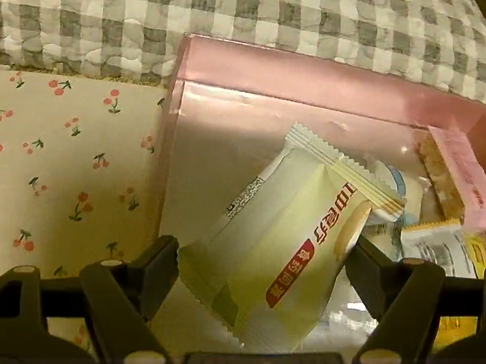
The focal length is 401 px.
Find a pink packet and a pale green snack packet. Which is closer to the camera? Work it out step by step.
Pink packet: at (470, 179), depth ≈ 25.8 cm
Pale green snack packet: at (282, 249), depth ≈ 14.0 cm
Depths: 14.0 < 25.8
Answer: pale green snack packet
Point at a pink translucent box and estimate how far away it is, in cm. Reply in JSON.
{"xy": [212, 66], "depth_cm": 26.6}
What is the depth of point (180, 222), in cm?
22.2
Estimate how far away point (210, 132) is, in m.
0.261
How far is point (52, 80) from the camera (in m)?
0.251
